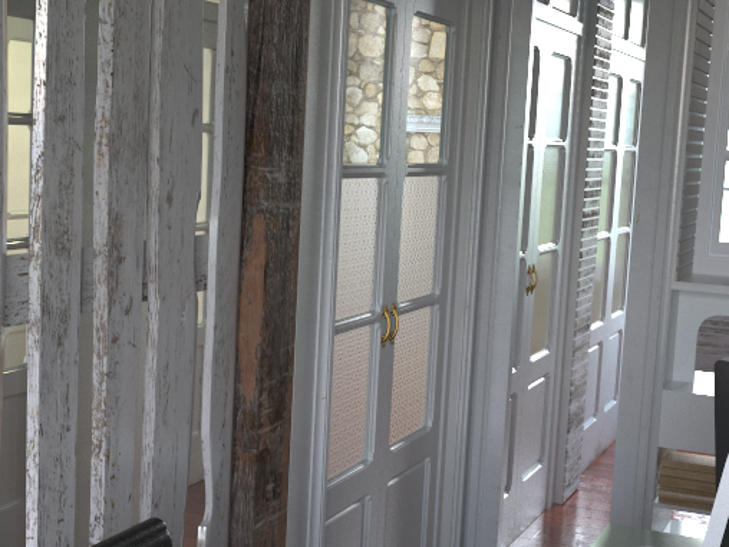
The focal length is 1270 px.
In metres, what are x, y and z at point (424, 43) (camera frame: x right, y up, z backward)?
(0.18, 0.68, -3.77)

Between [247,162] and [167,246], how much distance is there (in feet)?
1.23

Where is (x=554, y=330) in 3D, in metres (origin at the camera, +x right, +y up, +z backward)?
(0.83, -0.25, -5.53)

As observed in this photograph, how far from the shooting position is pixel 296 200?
292cm

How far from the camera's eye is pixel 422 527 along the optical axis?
415 cm

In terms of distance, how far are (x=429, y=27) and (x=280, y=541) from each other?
5.36 feet

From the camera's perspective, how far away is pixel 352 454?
139 inches

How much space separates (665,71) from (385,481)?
1.55 m

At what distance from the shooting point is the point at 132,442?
244 cm

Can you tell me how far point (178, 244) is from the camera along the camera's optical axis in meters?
2.53

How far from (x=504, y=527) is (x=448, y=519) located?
872 millimetres

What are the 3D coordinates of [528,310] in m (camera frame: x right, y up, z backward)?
(0.66, -0.15, -5.10)

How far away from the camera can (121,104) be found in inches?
90.7

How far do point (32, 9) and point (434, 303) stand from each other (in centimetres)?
175

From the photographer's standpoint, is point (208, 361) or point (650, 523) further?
point (650, 523)

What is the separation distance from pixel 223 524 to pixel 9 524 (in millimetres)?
2010

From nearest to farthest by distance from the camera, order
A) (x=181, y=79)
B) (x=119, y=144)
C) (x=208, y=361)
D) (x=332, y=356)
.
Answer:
(x=119, y=144) → (x=181, y=79) → (x=208, y=361) → (x=332, y=356)

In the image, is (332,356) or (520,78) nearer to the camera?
(332,356)

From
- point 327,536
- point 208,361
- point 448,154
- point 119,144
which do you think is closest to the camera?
point 119,144

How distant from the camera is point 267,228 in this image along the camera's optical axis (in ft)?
9.17

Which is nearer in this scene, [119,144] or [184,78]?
[119,144]

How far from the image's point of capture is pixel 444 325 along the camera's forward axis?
413cm

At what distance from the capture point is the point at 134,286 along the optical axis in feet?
7.86
